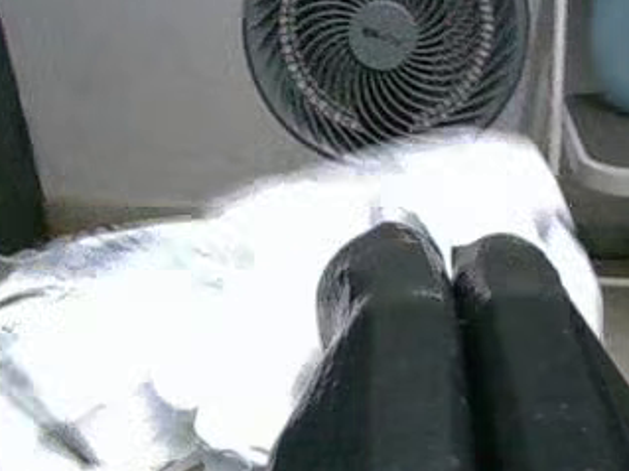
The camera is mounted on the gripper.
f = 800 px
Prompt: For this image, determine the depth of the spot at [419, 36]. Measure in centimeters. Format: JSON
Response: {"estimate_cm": 69.8}

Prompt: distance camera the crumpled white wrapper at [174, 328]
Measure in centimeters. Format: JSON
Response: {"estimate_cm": 12.1}

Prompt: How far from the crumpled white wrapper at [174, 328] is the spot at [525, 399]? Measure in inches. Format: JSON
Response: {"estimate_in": 2.7}

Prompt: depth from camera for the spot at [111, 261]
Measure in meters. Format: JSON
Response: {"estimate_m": 0.125}

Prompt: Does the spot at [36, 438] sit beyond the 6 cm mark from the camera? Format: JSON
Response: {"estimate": true}

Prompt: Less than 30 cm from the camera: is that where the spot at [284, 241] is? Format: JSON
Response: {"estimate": true}

